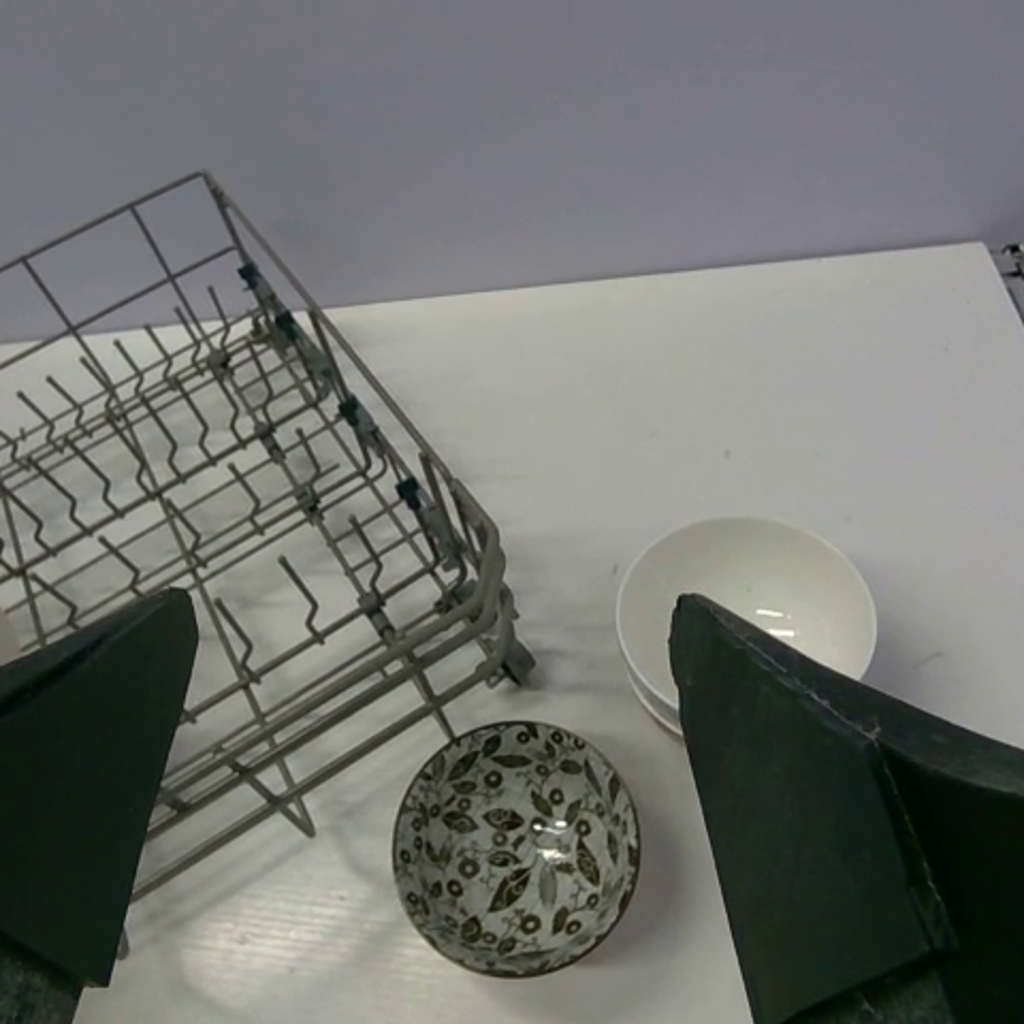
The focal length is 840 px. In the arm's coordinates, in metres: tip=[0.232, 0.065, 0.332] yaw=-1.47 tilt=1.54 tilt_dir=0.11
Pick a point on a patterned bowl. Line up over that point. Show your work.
Patterned bowl: at (517, 822)
Where the gripper would land: (590, 938)
Offset right in the image ≈ -0.037 m
Offset up in the image ≈ 0.064 m
Image right, in the arm's axes = (cos(yaw), sin(yaw)) = (cos(-1.47), sin(-1.47)) = (0.101, -0.995)
Image up, in the arm's axes = (-sin(yaw), cos(yaw)) = (0.995, 0.101)
Move = offset right × image right + offset up × image up = -0.037 × (0.101, -0.995) + 0.064 × (0.995, 0.101) = (0.060, 0.043) m
Target = tip + move = (0.232, 0.065) + (0.060, 0.043) = (0.292, 0.108) m
Length of the move = √(0.060² + 0.043²) = 0.074 m
Lined up already (within 0.02 m)? 0.074 ≥ 0.02, so no
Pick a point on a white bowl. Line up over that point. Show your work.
White bowl: at (769, 570)
Where the gripper would land: (590, 938)
Offset right in the image ≈ 0.110 m
Offset up in the image ≈ 0.169 m
Image right, in the arm's axes = (cos(yaw), sin(yaw)) = (cos(-1.47), sin(-1.47)) = (0.101, -0.995)
Image up, in the arm's axes = (-sin(yaw), cos(yaw)) = (0.995, 0.101)
Move = offset right × image right + offset up × image up = 0.110 × (0.101, -0.995) + 0.169 × (0.995, 0.101) = (0.179, -0.092) m
Target = tip + move = (0.232, 0.065) + (0.179, -0.092) = (0.411, -0.027) m
Length of the move = √(0.179² + (-0.092)²) = 0.201 m
Lined up already (within 0.02 m)? 0.201 ≥ 0.02, so no
